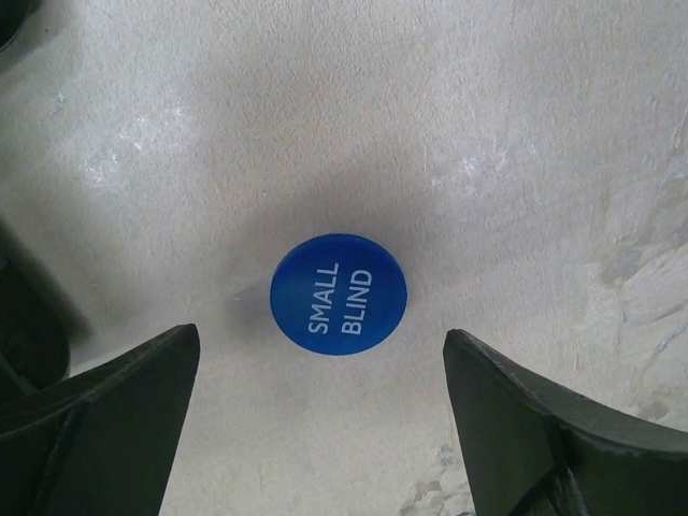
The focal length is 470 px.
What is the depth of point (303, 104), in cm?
13.9
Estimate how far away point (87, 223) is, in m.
0.152
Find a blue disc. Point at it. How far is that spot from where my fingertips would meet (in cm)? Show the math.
Where the fingertips would meet: at (320, 336), depth ≈ 14.8 cm
Blue disc: at (339, 287), depth ≈ 16.1 cm
Forward = object depth − fingertip depth = 16.1 − 14.8 = 1.3 cm
Right of the fingertips ≈ 0.6 cm
Down from the fingertips ≈ -1.5 cm
Total distance = √(forward² + right² + down²) = √(1.3² + 0.6² + (-1.5)²) = 2.1 cm
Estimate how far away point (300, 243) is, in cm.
15.9
